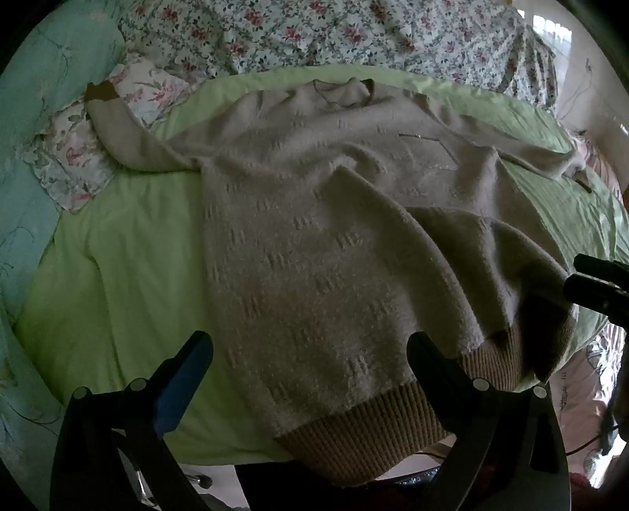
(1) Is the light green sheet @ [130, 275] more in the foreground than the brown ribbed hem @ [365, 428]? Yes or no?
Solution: no
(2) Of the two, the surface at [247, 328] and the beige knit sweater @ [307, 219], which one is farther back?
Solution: the beige knit sweater @ [307, 219]
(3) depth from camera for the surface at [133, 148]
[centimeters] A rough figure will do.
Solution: about 33 cm
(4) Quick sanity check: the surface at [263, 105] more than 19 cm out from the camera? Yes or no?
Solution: yes
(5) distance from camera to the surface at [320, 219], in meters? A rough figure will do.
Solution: about 0.25 m
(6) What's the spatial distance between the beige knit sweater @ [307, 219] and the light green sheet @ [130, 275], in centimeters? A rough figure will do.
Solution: about 22 cm
